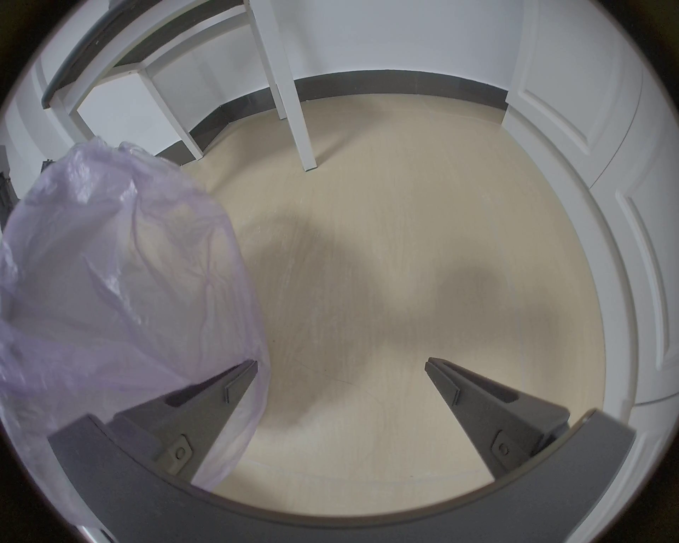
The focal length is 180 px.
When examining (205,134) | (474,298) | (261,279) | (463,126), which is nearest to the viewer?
(474,298)

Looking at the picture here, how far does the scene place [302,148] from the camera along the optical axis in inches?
11.58

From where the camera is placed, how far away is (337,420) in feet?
0.558

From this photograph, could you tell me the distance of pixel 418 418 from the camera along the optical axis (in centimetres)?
15.9

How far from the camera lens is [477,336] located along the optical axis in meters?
0.183

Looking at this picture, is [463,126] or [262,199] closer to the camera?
[262,199]

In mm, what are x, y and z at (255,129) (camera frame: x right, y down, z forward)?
(-289, -490, 497)

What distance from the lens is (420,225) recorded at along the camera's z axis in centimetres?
25.4

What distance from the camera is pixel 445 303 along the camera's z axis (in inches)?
8.10

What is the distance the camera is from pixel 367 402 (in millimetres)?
175

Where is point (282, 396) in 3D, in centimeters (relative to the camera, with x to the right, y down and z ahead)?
(-6.8, 14.9, 18.8)

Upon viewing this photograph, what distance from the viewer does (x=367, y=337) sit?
20.4 cm

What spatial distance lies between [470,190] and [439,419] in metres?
0.356

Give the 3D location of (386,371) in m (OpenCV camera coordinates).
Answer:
(0.053, 0.111, 0.186)

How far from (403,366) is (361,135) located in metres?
0.473

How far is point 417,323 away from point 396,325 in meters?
0.025

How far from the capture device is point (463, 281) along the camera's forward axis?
0.213 meters

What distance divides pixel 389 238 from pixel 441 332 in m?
0.141

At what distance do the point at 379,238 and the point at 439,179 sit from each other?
0.179m

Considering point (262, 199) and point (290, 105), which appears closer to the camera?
point (290, 105)

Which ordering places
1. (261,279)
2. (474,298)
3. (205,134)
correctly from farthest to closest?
(205,134) > (261,279) > (474,298)

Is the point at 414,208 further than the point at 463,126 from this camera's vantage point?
No

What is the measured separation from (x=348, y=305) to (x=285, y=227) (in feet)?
0.538
